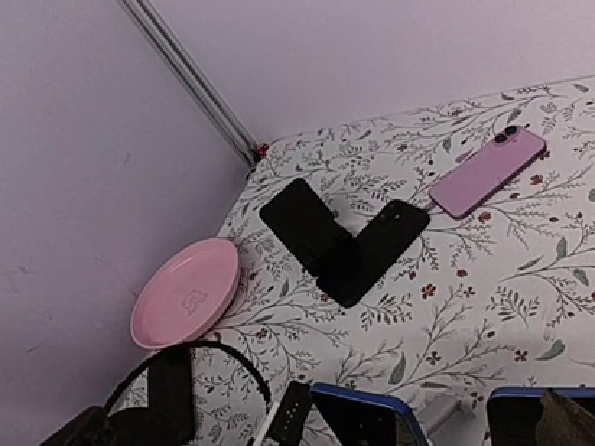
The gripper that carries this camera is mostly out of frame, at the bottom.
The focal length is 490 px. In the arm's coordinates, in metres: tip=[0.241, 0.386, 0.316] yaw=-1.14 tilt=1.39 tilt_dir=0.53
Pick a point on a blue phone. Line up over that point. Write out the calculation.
Blue phone: pixel (374, 426)
Going straight down, the gripper lands: below the image
Offset right in the image ~ -0.068 m
Offset up in the image ~ 0.087 m
Image right, in the arm's axes = (cos(yaw), sin(yaw)) = (cos(-1.14), sin(-1.14)) = (0.418, -0.909)
Image up, in the arm's axes = (-sin(yaw), cos(yaw)) = (0.909, 0.418)
Move = offset right * image right + offset up * image up = -0.068 * (0.418, -0.909) + 0.087 * (0.909, 0.418) = (0.051, 0.098) m
Target = tip + move = (0.241, 0.386) + (0.051, 0.098) = (0.292, 0.484) m
Length of the move = sqrt(0.051**2 + 0.098**2) = 0.110 m
Lined up before moving (within 0.02 m)? 0.110 >= 0.02, so no
